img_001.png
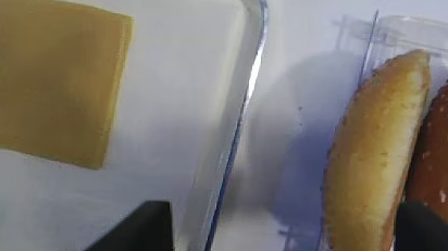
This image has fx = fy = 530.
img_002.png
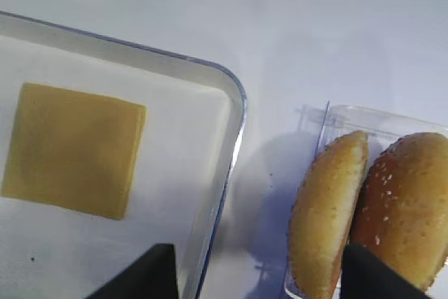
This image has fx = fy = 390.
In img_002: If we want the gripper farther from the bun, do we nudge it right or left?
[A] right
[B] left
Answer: [B] left
